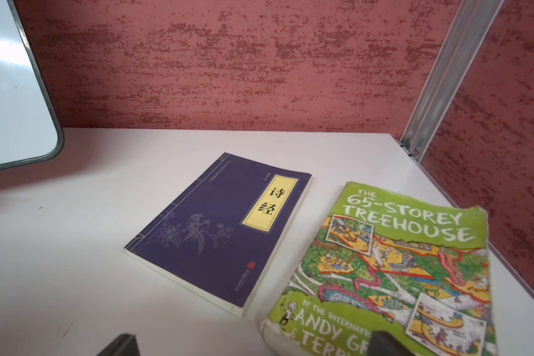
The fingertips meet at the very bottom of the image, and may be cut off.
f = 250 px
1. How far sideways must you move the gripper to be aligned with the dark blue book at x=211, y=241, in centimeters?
left: 4.0
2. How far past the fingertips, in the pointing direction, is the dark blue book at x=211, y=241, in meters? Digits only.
0.140
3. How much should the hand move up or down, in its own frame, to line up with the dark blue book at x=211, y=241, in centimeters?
down: 4.8
